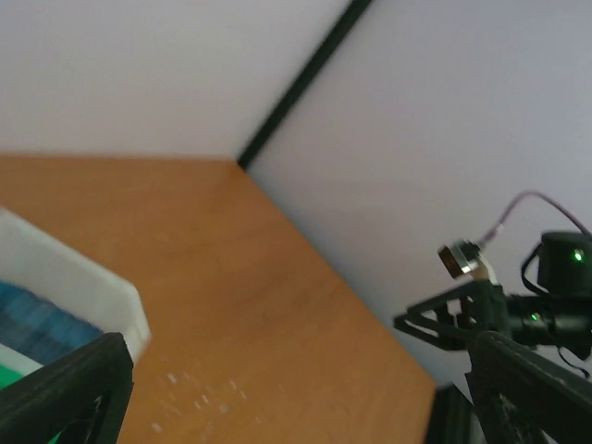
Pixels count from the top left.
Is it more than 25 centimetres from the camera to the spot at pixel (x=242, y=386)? yes
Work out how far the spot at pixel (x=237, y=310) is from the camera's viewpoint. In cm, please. It's roughly 54.8 centimetres from the lens.
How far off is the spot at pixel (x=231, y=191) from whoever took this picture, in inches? Around 31.5 inches.
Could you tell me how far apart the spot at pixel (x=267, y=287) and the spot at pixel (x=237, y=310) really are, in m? About 0.098 metres.
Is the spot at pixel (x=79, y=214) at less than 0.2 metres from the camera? no
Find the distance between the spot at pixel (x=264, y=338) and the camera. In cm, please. Close to 54.1 centimetres.
